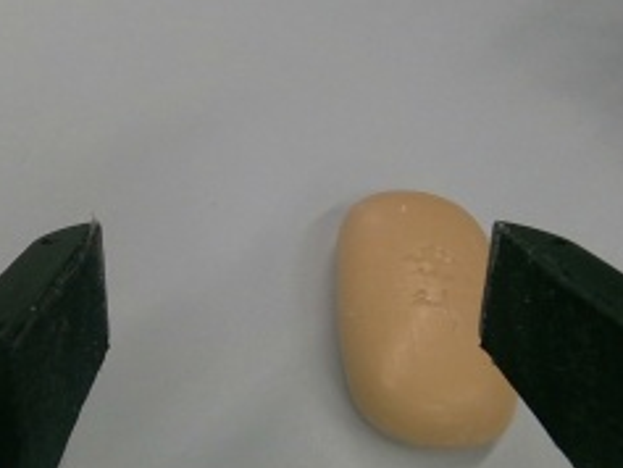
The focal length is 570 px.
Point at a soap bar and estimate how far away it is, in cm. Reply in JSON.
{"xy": [432, 393], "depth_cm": 16.4}
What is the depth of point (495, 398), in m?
0.17
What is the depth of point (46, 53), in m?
0.27
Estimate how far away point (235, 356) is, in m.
0.19
